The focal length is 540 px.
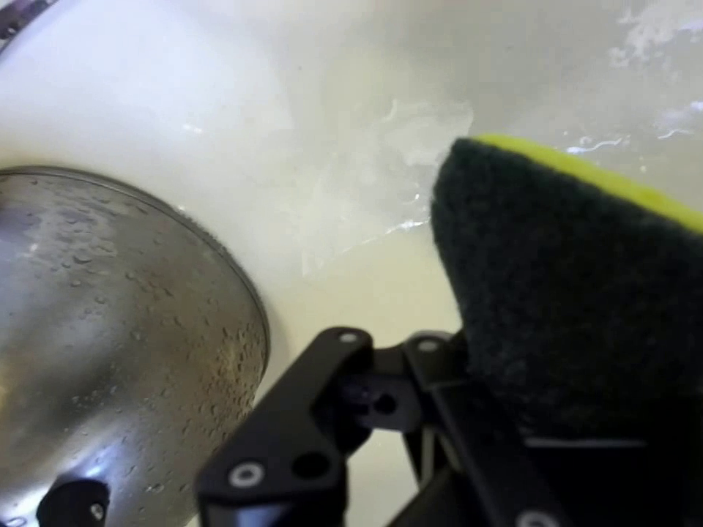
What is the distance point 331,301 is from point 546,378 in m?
0.20

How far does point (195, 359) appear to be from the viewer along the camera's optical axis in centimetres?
23.7

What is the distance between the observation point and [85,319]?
21.7 cm

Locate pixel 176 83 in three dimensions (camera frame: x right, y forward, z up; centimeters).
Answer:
(-7.0, 22.6, 7.3)

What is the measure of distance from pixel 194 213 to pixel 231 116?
5.7cm

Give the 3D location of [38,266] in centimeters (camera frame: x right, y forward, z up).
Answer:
(-12.0, 21.9, -0.1)

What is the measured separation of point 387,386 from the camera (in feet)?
0.36

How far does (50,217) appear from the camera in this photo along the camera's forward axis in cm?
23.5

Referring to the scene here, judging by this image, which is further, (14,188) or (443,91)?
(14,188)

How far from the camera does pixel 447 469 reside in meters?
0.09

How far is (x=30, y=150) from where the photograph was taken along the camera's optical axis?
0.26 m

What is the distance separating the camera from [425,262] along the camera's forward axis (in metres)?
0.26

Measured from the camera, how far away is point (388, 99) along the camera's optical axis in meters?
0.21

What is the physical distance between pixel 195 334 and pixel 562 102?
7.08 inches

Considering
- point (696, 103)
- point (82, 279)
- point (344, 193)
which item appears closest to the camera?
point (696, 103)

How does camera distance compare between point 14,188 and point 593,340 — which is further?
point 14,188

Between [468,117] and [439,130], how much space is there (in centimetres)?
1.3

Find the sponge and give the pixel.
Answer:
(586, 277)
